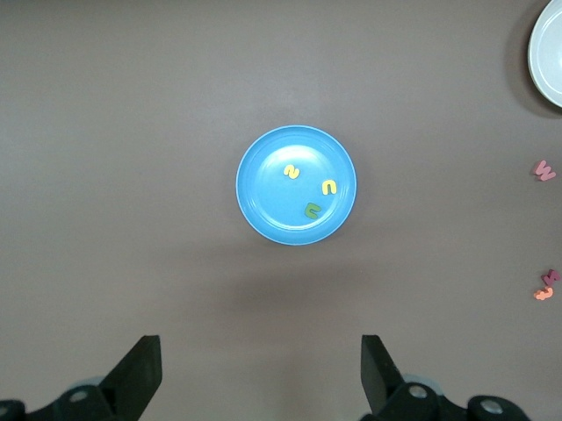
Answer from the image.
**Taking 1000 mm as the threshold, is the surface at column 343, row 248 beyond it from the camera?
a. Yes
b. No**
b

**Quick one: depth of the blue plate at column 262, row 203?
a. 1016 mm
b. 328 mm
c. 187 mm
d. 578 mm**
d

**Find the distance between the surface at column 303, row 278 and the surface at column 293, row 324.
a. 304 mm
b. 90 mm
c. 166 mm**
b

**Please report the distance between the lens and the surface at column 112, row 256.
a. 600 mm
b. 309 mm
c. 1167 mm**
a

